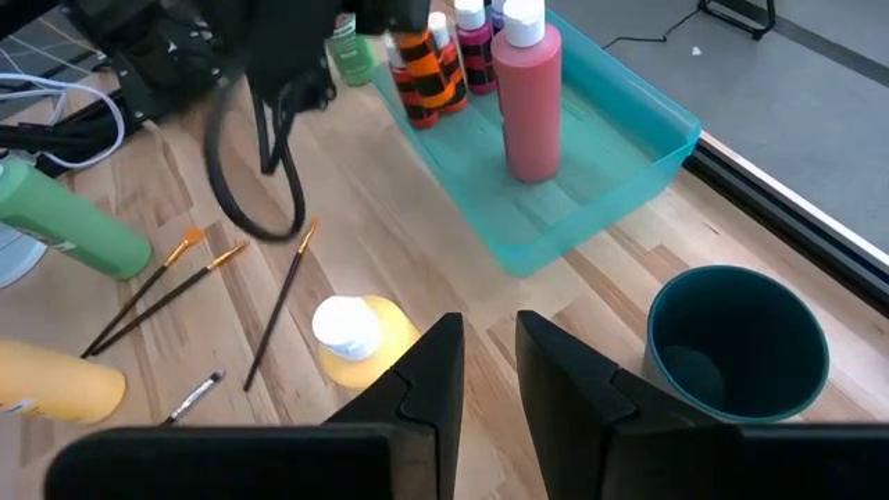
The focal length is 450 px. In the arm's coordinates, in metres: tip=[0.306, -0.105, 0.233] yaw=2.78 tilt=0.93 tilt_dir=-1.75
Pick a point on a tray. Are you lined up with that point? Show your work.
Tray: pixel (631, 132)
Where the gripper would land if lowered vertically: (551, 455)
Error right in the image ≈ 0.104 m
Error up in the image ≈ 0.268 m
Image right, in the arm's axes = (cos(yaw), sin(yaw)) = (cos(2.78), sin(2.78)) = (-0.935, 0.354)
Image up, in the arm's axes = (-sin(yaw), cos(yaw)) = (-0.354, -0.935)
Move = error right × image right + error up × image up = 0.104 × (-0.935, 0.354) + 0.268 × (-0.354, -0.935) = (-0.192, -0.214) m
New position = tip + move = (0.306, -0.105) + (-0.192, -0.214) = (0.114, -0.319) m
Length of the move = √((-0.192)² + (-0.214)²) = 0.288 m
Lined up (within 0.02 m)? 0.288 ≥ 0.02, so no
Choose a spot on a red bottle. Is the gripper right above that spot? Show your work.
Red bottle: pixel (421, 117)
Where the gripper would land if lowered vertically: (551, 455)
Error right in the image ≈ -0.095 m
Error up in the image ≈ 0.319 m
Image right, in the arm's axes = (cos(yaw), sin(yaw)) = (cos(2.78), sin(2.78)) = (-0.935, 0.354)
Image up, in the arm's axes = (-sin(yaw), cos(yaw)) = (-0.354, -0.935)
Move = error right × image right + error up × image up = -0.095 × (-0.935, 0.354) + 0.319 × (-0.354, -0.935) = (-0.024, -0.332) m
New position = tip + move = (0.306, -0.105) + (-0.024, -0.332) = (0.282, -0.437) m
Length of the move = √((-0.024)² + (-0.332)²) = 0.333 m
Lined up (within 0.02 m)? 0.333 ≥ 0.02, so no
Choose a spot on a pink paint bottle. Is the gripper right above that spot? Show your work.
Pink paint bottle: pixel (474, 27)
Where the gripper would land if lowered vertically: (551, 455)
Error right in the image ≈ -0.026 m
Error up in the image ≈ 0.358 m
Image right, in the arm's axes = (cos(yaw), sin(yaw)) = (cos(2.78), sin(2.78)) = (-0.935, 0.354)
Image up, in the arm's axes = (-sin(yaw), cos(yaw)) = (-0.354, -0.935)
Move = error right × image right + error up × image up = -0.026 × (-0.935, 0.354) + 0.358 × (-0.354, -0.935) = (-0.102, -0.344) m
New position = tip + move = (0.306, -0.105) + (-0.102, -0.344) = (0.204, -0.449) m
Length of the move = √((-0.102)² + (-0.344)²) = 0.359 m
Lined up (within 0.02 m)? 0.359 ≥ 0.02, so no
